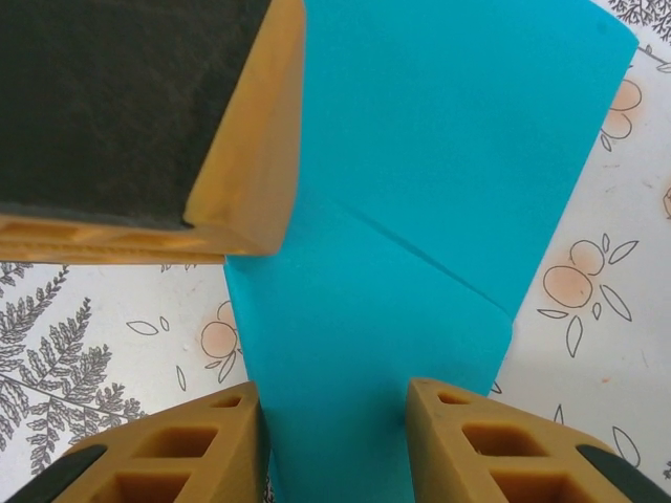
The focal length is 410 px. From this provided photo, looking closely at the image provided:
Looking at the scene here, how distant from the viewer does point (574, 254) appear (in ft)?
0.369

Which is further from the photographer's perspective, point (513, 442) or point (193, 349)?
point (193, 349)

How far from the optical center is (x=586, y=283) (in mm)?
111

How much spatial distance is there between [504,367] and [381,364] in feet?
0.108

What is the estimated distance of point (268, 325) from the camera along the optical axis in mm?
104

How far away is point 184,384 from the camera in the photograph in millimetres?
111

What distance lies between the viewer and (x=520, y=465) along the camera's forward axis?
59mm

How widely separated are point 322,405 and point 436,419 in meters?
0.036

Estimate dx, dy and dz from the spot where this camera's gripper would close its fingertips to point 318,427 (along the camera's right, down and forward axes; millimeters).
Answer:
(-5, 9, 7)

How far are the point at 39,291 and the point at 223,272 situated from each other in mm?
58

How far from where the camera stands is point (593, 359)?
0.349 ft

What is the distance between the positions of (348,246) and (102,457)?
0.069 m

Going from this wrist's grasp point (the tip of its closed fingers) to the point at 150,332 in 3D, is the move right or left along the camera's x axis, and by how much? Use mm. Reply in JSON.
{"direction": "left", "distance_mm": 52}

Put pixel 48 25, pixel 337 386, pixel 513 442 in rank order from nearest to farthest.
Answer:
pixel 48 25
pixel 513 442
pixel 337 386

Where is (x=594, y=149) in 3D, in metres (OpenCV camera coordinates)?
(0.075, -0.029, 0.119)

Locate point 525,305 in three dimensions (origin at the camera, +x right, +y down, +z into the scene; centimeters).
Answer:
(5.1, 1.5, 11.0)

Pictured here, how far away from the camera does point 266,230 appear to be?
67 millimetres

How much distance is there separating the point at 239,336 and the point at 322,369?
0.023 meters

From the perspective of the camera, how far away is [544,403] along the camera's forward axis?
10.5 cm

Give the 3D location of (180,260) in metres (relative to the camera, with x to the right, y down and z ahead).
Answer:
(-0.026, 0.002, 0.069)

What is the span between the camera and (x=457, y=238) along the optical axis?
111mm

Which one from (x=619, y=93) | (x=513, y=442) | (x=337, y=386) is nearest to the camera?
(x=513, y=442)

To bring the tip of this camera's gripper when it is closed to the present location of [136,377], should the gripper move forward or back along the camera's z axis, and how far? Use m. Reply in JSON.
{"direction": "forward", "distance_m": 0.018}

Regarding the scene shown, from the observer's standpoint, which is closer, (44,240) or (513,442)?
(44,240)

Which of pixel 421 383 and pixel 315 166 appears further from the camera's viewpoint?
pixel 315 166

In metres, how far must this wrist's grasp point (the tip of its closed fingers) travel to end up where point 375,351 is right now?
0.016

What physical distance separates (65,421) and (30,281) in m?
0.042
